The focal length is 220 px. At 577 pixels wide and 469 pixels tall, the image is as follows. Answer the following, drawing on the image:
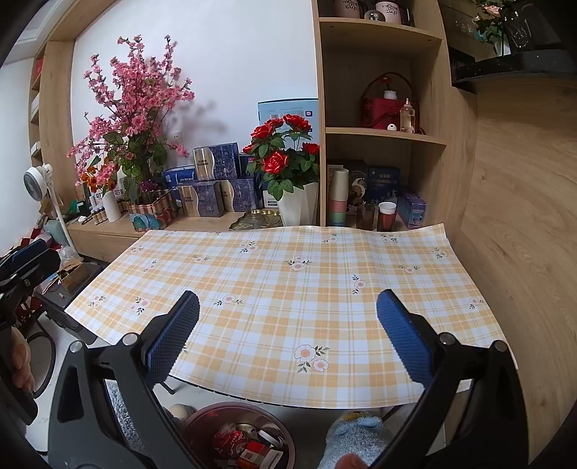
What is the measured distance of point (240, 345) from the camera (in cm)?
38.9

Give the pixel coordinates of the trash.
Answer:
[249,447]

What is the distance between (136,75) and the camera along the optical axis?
0.72 m

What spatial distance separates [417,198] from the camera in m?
0.80

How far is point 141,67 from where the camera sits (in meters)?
0.73

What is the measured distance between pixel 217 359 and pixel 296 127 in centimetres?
67.7

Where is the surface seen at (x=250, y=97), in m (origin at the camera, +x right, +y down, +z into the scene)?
(-0.188, -0.645, 0.923)

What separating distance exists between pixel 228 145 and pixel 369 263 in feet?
2.40

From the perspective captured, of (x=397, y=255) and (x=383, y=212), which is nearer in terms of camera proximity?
(x=397, y=255)

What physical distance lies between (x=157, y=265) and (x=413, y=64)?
1.27 metres

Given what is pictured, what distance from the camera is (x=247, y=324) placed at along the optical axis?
0.44 meters

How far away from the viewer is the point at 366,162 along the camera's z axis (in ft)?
3.11

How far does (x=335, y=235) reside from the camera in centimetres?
74.6

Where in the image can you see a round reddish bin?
[202, 426]

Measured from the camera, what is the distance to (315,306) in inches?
18.82

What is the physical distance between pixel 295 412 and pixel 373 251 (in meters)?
0.65

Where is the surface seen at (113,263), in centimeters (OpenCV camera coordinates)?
(-65.7, 12.2, 63.5)

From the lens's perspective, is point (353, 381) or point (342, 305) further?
point (342, 305)

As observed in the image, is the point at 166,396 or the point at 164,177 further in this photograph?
the point at 164,177
